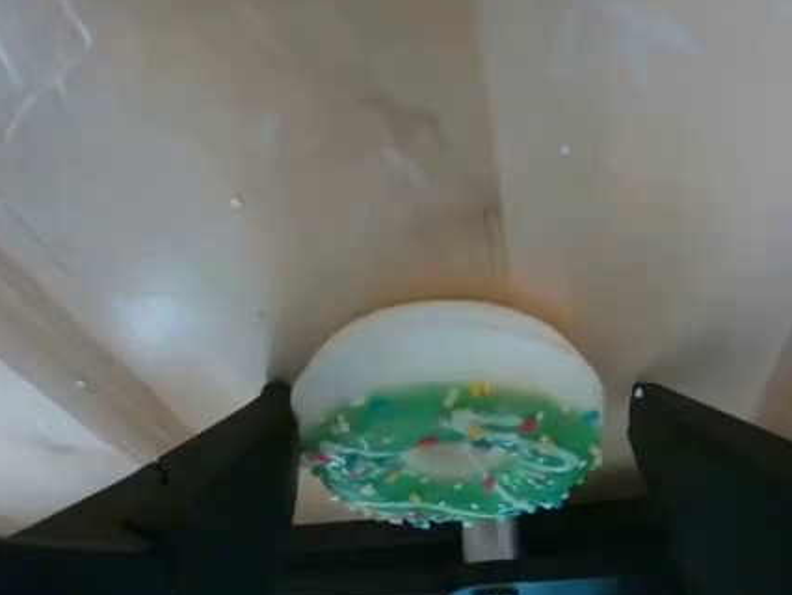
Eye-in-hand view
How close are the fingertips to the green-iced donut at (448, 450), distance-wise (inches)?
Approximately 0.7 inches

